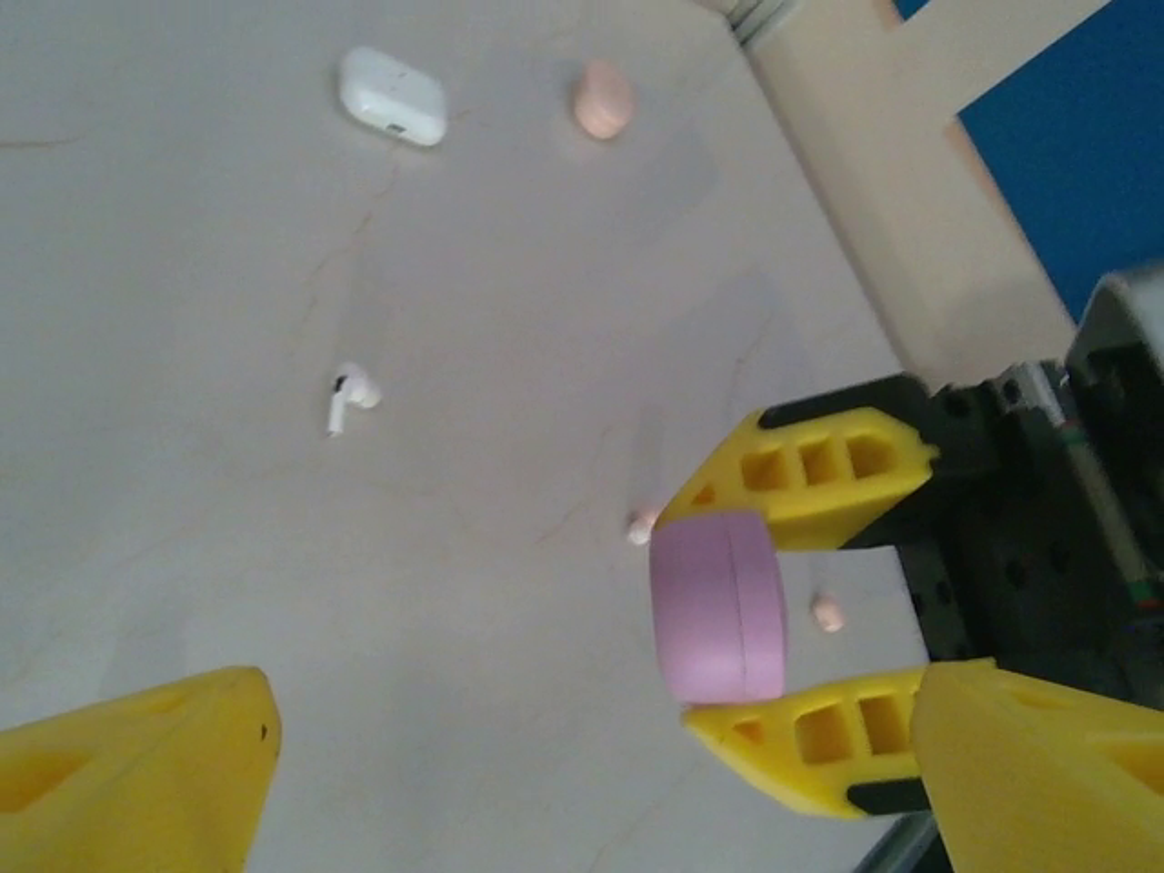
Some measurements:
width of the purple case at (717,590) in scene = 0.026 m
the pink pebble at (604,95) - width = 0.042 m
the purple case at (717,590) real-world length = 0.038 m
